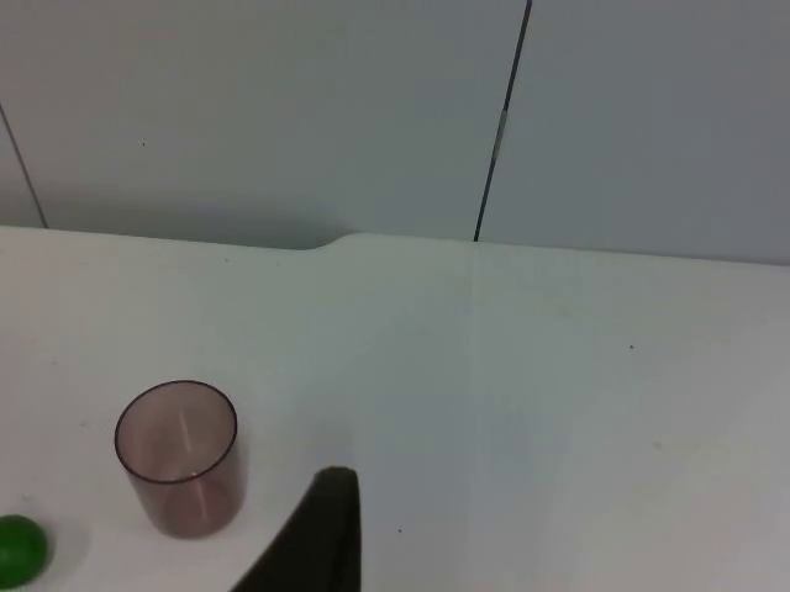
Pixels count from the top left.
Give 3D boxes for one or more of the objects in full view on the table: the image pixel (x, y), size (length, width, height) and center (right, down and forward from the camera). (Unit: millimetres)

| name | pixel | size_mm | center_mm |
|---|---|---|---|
| translucent brown cup | [177, 447] | [71, 68, 100] | [-132, 113, 479] |

